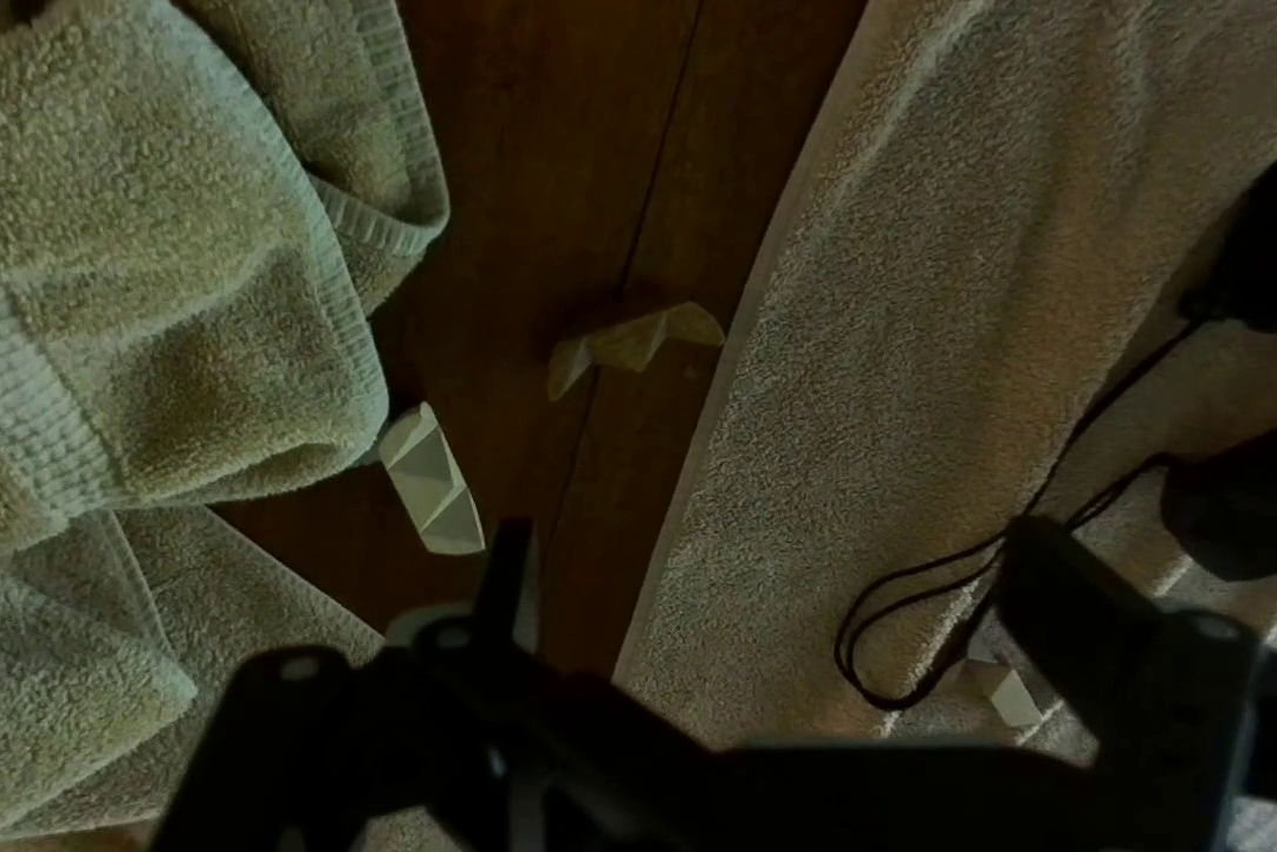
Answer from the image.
Euclidean distance the darker block @ (x=634, y=341) to the crumpled towel @ (x=226, y=320)	5.9 inches
Euclidean distance the spread towel @ (x=840, y=401) to the table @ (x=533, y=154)	7.0 inches
the pale block @ (x=434, y=484)_width	1.1 inches
